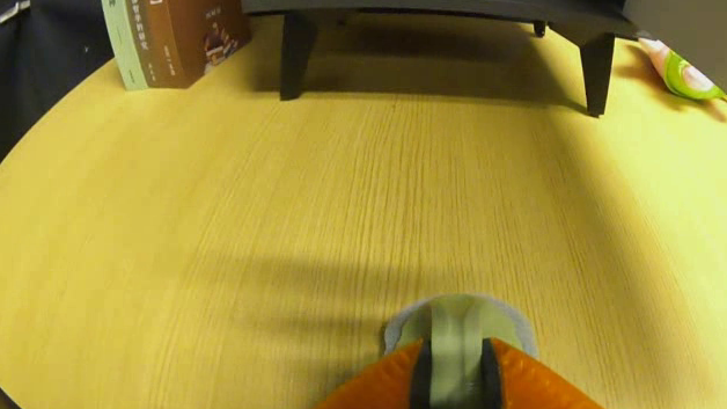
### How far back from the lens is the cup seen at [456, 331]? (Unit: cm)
15 centimeters

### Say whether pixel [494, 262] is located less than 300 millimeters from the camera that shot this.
yes

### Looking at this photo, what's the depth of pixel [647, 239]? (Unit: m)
0.21 meters

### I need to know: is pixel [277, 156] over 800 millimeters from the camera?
no

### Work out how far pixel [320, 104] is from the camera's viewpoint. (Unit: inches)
14 inches

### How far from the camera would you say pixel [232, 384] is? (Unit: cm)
18 centimeters

